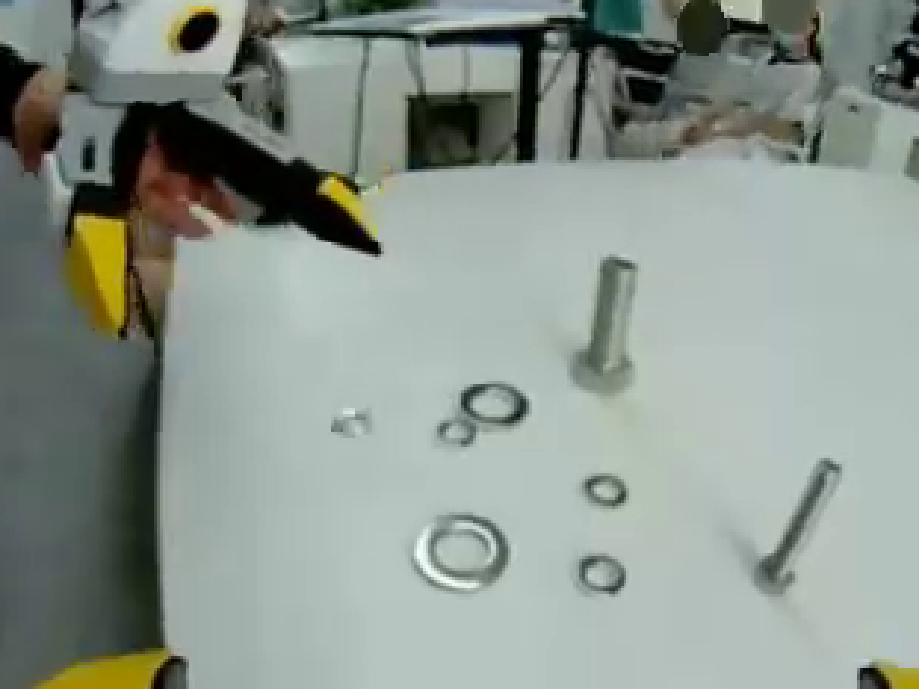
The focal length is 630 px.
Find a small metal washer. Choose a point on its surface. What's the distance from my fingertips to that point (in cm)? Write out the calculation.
Where the fingertips would meet: pixel (512, 685), depth ≈ 12.5 cm
Small metal washer: pixel (450, 575), depth ≈ 22.8 cm
Forward = object depth - fingertip depth = 22.8 - 12.5 = 10.3 cm
Right of the fingertips ≈ -2.0 cm
Down from the fingertips ≈ 0.4 cm
Distance = √(forward² + right² + down²) = √(10.3² + (-2.0)² + 0.4²) = 10.5 cm
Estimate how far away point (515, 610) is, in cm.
21.7
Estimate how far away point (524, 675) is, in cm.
19.6
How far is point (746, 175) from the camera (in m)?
0.688
